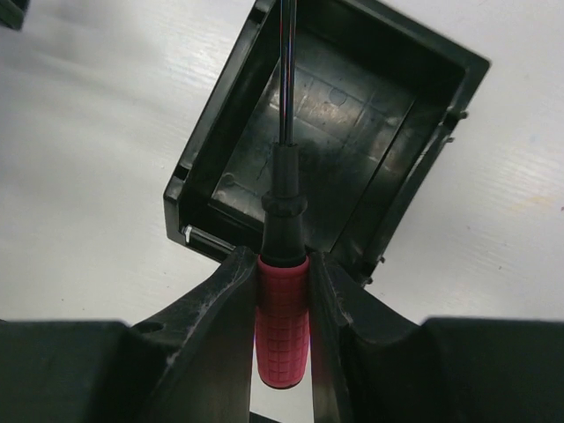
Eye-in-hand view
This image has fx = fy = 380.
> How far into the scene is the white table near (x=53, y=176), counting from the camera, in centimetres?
The depth is 28 centimetres.
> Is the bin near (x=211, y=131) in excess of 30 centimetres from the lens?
no
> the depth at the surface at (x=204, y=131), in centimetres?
Maybe 19 centimetres.
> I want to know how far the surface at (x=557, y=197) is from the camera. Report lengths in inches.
I'd estimate 10 inches.
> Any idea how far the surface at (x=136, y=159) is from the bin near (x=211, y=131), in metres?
About 0.11 metres.
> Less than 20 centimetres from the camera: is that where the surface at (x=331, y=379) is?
yes
